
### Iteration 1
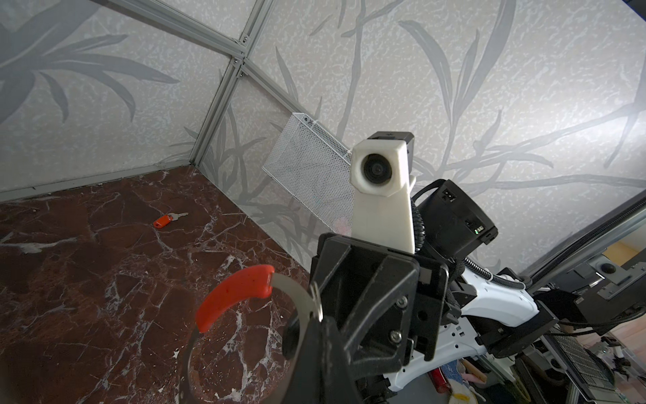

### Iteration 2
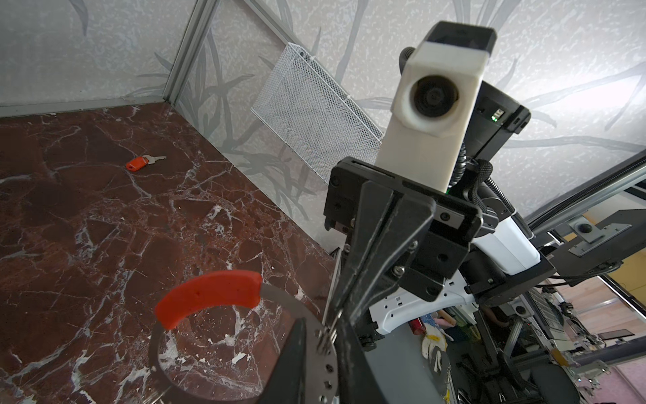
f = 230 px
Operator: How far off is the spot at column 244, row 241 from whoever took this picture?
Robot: 0.571 m, roughly.
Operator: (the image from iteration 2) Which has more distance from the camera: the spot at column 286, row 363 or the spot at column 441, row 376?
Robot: The spot at column 441, row 376 is further away.
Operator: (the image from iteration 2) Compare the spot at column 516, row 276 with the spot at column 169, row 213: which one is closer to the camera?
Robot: Going with the spot at column 516, row 276.
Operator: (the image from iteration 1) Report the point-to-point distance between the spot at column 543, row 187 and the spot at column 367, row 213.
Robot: They're about 0.678 m apart.
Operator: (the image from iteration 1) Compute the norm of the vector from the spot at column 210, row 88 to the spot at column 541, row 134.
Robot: They're about 0.904 m apart.
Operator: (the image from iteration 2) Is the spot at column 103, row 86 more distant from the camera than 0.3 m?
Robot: yes
